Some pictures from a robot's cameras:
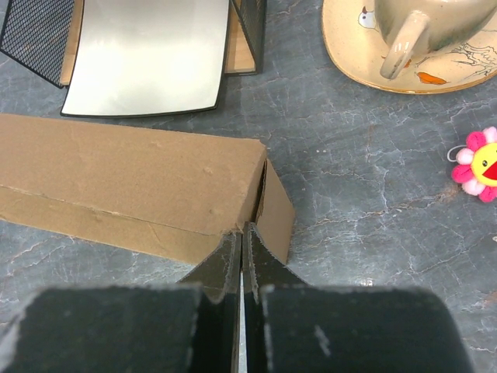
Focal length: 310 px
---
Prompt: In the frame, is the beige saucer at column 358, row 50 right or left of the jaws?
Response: right

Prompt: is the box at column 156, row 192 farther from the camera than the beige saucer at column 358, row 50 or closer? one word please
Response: closer

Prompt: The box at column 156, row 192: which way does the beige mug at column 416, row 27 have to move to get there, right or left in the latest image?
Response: left

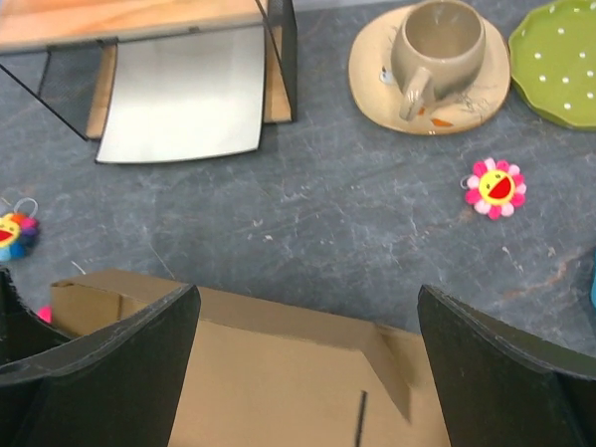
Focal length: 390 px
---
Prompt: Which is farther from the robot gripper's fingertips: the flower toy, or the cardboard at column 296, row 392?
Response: flower toy

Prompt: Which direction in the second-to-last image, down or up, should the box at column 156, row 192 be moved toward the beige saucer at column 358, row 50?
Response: up

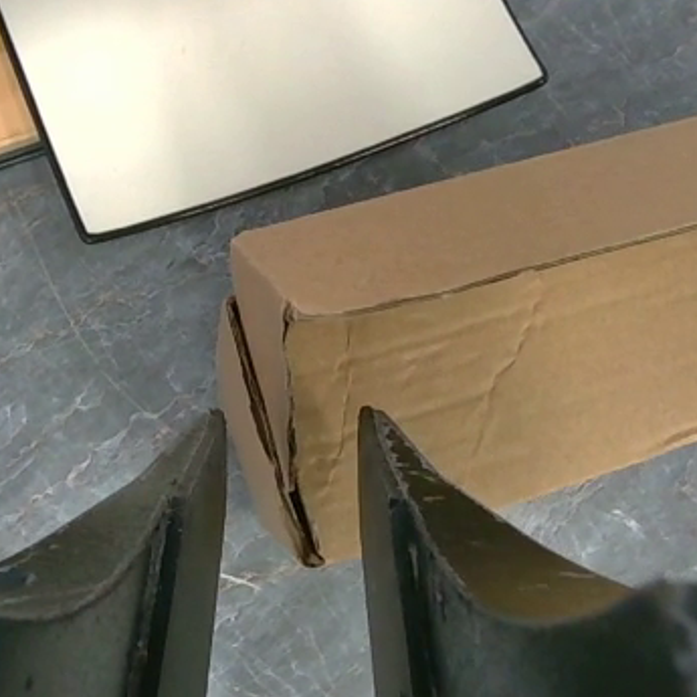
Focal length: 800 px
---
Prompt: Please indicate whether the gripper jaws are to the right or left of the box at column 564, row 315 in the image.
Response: left

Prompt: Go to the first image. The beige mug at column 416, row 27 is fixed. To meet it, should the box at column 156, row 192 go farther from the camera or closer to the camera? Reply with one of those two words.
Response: farther

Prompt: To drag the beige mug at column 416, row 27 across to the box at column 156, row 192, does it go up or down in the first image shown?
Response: down

